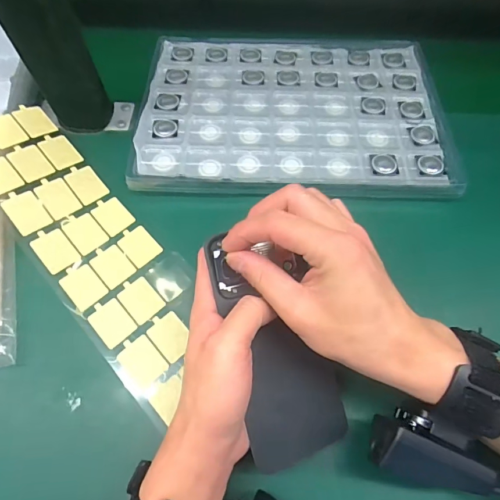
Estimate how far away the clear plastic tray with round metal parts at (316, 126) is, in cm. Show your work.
Edge pixels: (127, 167), (464, 171)
Physical size ≈ 36.3 cm
Size in the image = √((464 - 127)² + (171 - 167)²) = 337 px
Focal length ≈ 380 px
Depth = focal length × physical size / size in the image = 380 × 36.3 / 337 = 40.9 cm
